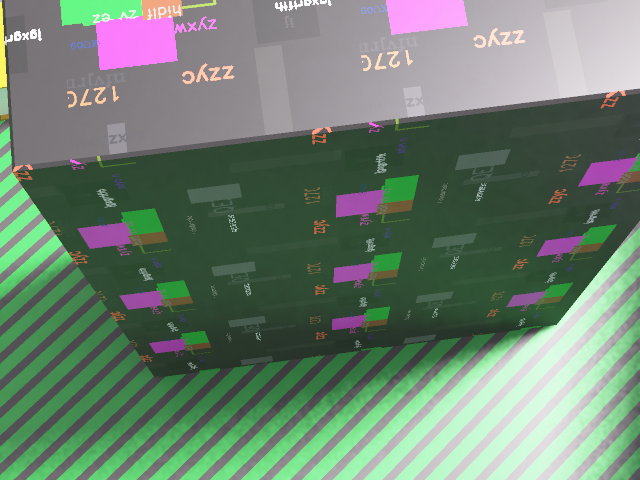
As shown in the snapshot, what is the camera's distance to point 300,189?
0.913ft

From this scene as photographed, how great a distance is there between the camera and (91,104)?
0.817ft

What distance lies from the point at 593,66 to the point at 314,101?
59 millimetres

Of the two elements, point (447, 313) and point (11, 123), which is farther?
point (447, 313)

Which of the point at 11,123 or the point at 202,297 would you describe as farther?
the point at 202,297

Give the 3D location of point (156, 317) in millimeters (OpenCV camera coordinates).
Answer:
(-50, 24, 370)

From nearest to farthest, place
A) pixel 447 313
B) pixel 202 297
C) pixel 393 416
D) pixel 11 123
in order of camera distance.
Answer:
pixel 11 123
pixel 202 297
pixel 447 313
pixel 393 416

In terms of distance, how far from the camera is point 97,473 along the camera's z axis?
44.5 cm

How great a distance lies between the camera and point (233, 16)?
255 millimetres

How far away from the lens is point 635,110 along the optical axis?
0.259 m

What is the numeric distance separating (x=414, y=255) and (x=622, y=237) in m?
0.063

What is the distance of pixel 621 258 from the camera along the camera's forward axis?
470 mm

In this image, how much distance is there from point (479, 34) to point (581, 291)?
0.180 m

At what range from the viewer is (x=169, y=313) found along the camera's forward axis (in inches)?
14.49

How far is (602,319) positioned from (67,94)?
27.4 cm

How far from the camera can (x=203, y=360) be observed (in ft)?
1.435

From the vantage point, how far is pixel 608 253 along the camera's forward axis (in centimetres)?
37.0

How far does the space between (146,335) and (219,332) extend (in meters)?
0.025

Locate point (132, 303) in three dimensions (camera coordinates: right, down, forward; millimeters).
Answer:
(-55, 19, 352)

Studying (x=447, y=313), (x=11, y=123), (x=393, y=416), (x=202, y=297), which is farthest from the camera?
(x=393, y=416)

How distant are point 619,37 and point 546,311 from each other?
7.72 inches

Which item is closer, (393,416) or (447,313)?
(447,313)

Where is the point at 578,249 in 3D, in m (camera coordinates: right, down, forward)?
(0.078, 0.003, 0.361)
